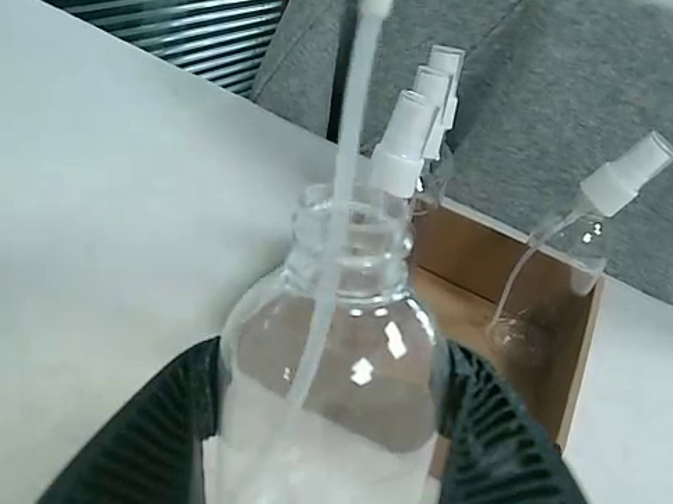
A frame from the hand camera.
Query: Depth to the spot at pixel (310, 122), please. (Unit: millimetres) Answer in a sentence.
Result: The camera is 567 mm from the spot at pixel (310, 122).
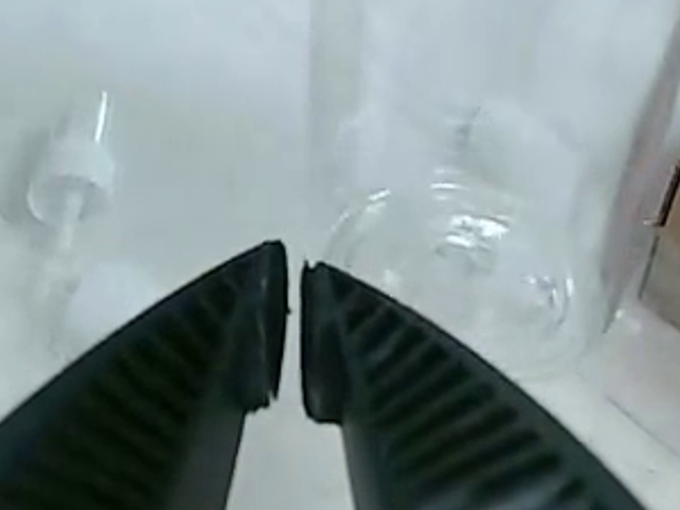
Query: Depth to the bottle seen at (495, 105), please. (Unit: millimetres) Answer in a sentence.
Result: The camera is 339 mm from the bottle seen at (495, 105).
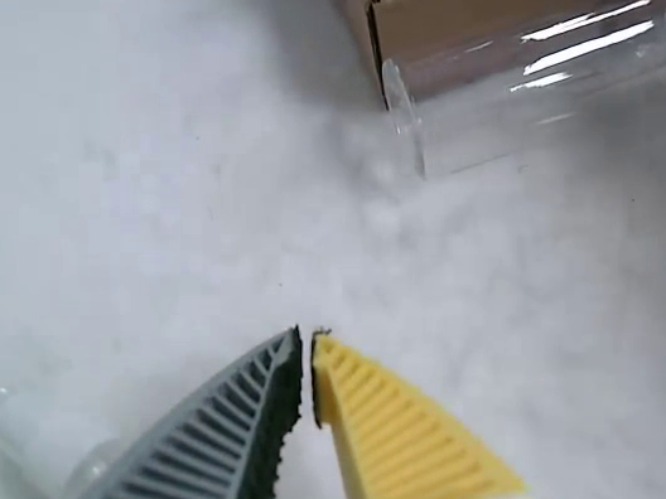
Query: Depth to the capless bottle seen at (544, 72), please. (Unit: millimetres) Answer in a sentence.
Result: The camera is 212 mm from the capless bottle seen at (544, 72).
